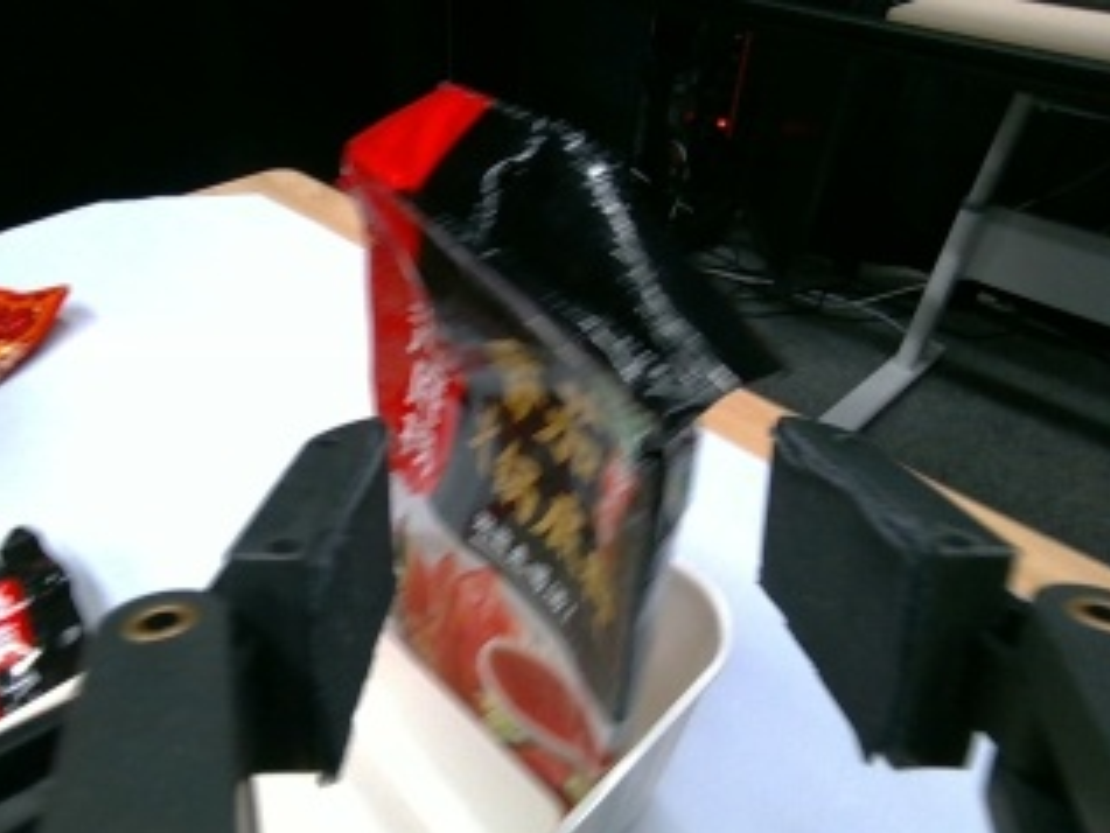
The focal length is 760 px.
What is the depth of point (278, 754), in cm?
7.3
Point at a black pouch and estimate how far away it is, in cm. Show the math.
Pixel: (544, 435)
Endpoints: (539, 119), (616, 755)
Apparent size = √((616 - 539)² + (755 - 119)²) = 641 px
Actual size ≈ 14.6 cm
Depth = focal length · actual size / apparent size = 760 · 14.6 / 641 = 17.3 cm
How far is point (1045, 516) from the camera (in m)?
1.317
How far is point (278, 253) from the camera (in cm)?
56.6
